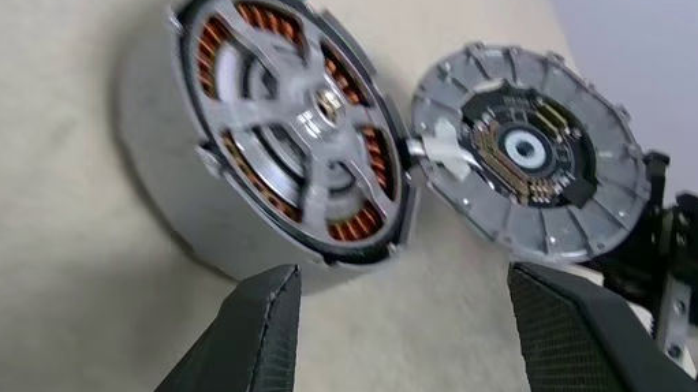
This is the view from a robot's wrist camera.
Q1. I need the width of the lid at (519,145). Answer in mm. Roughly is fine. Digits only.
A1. 90

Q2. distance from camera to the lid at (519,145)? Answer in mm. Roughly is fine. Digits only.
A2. 198

